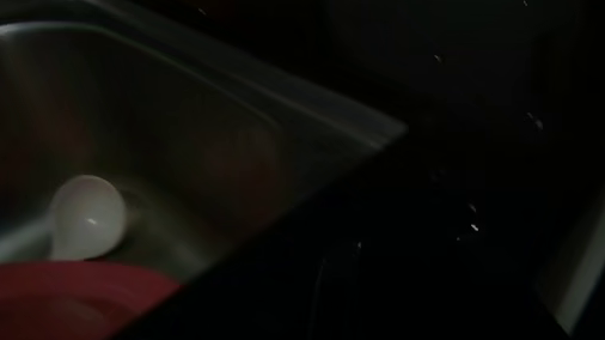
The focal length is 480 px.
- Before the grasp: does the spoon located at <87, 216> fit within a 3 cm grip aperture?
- nope
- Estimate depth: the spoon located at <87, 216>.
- 43.4 cm
